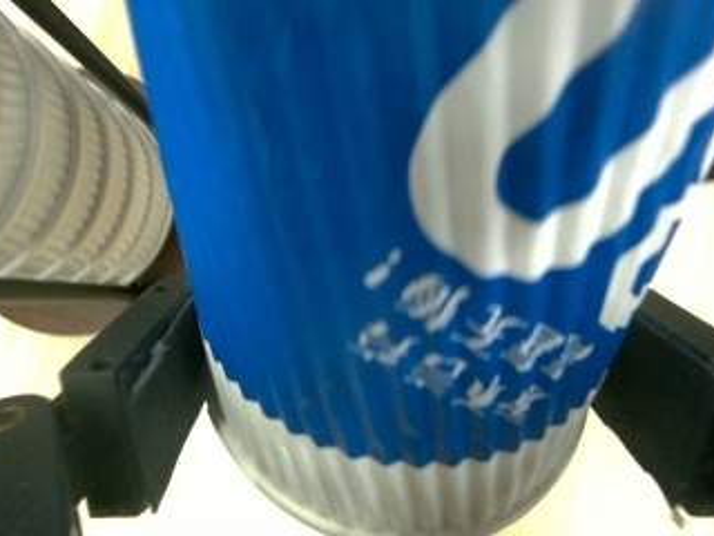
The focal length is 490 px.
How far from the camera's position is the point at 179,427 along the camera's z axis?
7.5cm

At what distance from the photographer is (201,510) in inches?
7.42

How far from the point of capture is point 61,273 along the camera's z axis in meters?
0.139

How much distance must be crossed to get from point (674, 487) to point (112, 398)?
7.6 centimetres

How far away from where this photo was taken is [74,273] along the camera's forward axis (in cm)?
14.5

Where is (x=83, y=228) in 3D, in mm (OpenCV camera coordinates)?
(-78, -11, 136)

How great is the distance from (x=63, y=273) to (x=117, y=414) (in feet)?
0.323

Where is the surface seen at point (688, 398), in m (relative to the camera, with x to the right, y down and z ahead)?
(0.044, 0.017, 0.064)

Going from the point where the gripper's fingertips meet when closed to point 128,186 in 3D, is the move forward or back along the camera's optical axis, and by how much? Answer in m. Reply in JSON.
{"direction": "forward", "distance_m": 0.037}

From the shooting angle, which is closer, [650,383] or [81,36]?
[650,383]

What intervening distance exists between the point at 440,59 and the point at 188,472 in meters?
0.197

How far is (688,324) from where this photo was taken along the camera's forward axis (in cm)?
7.0

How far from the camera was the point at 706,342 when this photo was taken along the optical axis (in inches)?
2.58

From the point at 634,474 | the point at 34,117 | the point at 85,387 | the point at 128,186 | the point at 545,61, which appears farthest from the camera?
the point at 634,474

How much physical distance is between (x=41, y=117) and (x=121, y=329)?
2.77 inches

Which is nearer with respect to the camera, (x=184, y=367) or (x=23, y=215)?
(x=184, y=367)

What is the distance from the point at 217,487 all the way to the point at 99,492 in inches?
5.44

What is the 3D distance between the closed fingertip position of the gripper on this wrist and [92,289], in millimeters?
101

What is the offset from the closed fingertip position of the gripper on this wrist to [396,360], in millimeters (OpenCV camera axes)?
(-3, 2, -64)

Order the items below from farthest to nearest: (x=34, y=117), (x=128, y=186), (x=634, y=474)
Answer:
(x=634, y=474) → (x=128, y=186) → (x=34, y=117)

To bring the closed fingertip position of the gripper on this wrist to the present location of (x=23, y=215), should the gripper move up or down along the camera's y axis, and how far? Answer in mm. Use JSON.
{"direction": "up", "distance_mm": 20}

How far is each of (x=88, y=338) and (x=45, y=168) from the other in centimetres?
10.2

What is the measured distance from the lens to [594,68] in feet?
0.117

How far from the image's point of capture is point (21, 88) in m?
0.104

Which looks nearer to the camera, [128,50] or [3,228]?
[3,228]

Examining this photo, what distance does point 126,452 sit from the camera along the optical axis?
62 millimetres

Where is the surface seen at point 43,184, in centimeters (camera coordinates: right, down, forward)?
(-7.6, -2.0, 11.4)
